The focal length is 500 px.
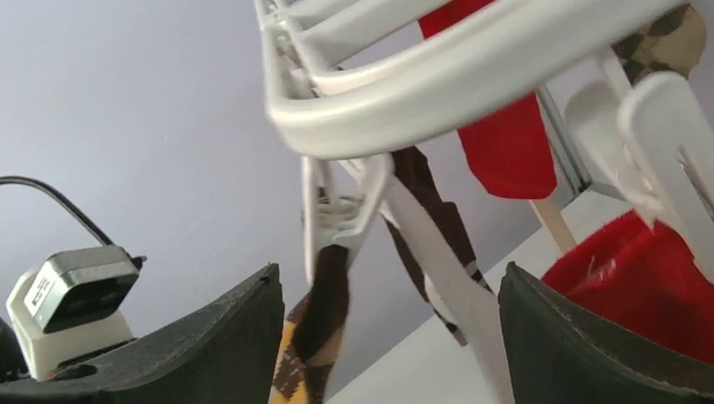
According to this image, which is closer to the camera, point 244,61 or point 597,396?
point 597,396

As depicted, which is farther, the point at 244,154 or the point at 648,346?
the point at 244,154

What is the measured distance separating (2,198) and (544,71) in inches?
30.38

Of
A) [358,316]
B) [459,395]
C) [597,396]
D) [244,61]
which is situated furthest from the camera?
[358,316]

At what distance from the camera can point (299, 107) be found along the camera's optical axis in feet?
0.345

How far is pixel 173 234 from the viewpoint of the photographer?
0.739 meters

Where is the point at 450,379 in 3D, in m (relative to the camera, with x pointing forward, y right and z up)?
(0.658, 0.127, -0.240)

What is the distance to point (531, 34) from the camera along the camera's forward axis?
8.2 cm

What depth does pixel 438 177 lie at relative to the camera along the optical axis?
79.9 centimetres

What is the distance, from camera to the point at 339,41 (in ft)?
0.528

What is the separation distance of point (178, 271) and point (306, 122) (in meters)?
0.707

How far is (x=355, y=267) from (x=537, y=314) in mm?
713

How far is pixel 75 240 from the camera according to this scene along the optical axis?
2.336 ft

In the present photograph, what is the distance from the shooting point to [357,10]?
160mm

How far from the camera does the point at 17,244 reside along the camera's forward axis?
69.8 centimetres

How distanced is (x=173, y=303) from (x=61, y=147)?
0.261m

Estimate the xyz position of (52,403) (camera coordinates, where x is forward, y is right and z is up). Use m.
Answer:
(0.050, -0.030, -0.020)
